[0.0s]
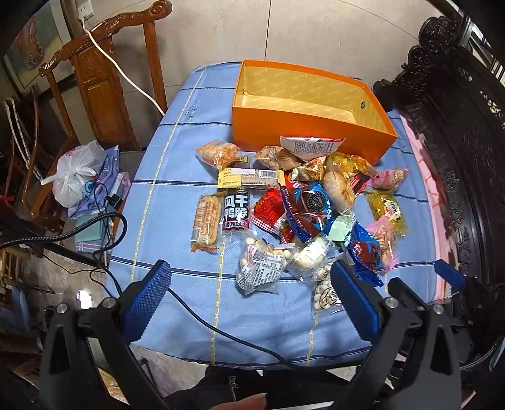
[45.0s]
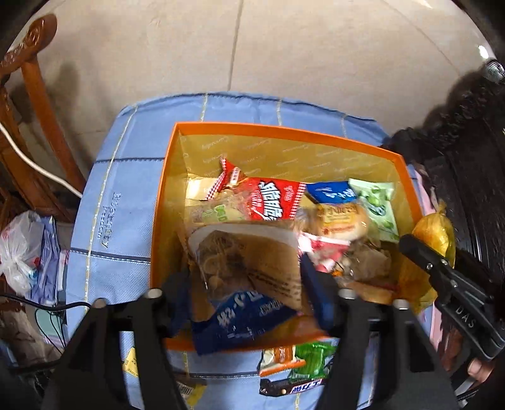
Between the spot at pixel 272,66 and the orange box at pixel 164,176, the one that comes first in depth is the orange box at pixel 164,176.
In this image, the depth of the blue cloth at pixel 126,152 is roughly 28.0 cm.
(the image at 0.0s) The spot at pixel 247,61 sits 35.7 cm from the camera.
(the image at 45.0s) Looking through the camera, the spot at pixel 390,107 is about 31.3 cm away.
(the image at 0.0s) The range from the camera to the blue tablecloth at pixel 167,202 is 32.3 cm.
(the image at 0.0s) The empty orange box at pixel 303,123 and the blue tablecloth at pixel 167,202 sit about 27.0 cm from each other.
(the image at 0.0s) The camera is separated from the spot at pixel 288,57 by 47.5 cm.
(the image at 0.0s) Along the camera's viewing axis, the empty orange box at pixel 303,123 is 29.0 cm out.
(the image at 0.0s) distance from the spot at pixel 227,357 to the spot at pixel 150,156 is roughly 40.1 cm
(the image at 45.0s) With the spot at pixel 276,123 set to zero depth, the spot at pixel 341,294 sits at -28.4 cm.
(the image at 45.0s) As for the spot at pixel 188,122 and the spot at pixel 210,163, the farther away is the spot at pixel 210,163.
